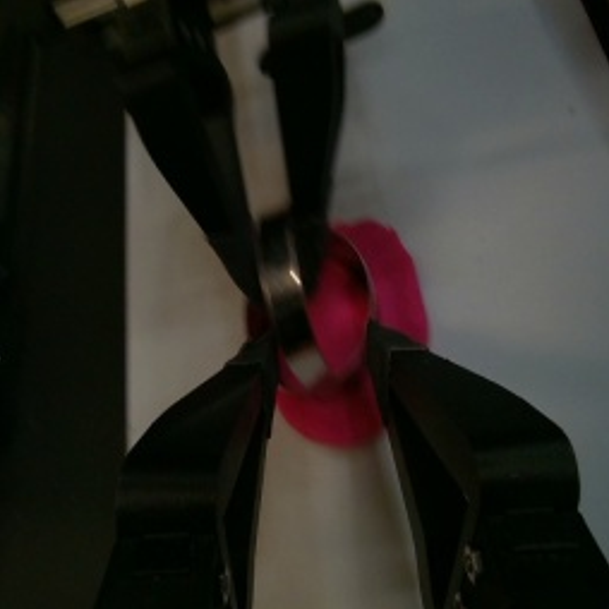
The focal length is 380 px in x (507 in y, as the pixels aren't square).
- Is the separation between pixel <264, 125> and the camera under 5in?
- no
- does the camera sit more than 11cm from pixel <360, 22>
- yes
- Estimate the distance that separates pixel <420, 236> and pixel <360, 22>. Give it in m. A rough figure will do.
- Around 0.11m, point to point.
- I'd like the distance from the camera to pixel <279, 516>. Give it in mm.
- About 177mm.
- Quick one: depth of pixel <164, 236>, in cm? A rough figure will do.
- 22cm, roughly.
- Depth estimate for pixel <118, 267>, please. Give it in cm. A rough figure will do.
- The depth is 23cm.
